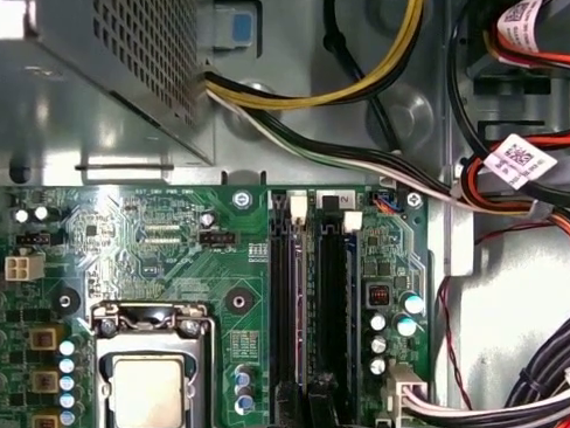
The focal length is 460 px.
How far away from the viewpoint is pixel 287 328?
0.192 metres

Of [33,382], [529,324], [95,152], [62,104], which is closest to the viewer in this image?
[62,104]

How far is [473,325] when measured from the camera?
212 millimetres

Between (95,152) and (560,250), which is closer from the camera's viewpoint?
(95,152)

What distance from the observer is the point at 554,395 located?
0.486 ft

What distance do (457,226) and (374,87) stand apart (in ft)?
0.266

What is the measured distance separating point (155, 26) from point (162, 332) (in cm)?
12.6

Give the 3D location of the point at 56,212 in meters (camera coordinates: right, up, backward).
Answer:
(-0.099, 0.001, -0.197)

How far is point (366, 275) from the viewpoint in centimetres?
19.6

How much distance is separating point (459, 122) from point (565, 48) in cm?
5.9

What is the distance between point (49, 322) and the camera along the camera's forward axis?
196 millimetres

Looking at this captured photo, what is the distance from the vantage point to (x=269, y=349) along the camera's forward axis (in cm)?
19.4

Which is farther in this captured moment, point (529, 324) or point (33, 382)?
point (529, 324)

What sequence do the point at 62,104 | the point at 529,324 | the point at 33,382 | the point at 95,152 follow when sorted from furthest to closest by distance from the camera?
1. the point at 529,324
2. the point at 33,382
3. the point at 95,152
4. the point at 62,104

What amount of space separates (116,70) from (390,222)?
13.9cm

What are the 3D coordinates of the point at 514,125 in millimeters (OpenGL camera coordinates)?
(100, 38, -203)

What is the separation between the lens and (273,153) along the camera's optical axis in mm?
208

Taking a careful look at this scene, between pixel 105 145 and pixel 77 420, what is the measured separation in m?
0.125

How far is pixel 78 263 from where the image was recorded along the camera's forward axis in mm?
197

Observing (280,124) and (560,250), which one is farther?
(560,250)

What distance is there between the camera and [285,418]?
0.122 metres

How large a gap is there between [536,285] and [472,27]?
0.390ft

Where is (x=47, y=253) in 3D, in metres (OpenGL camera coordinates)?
(-0.103, -0.017, -0.197)
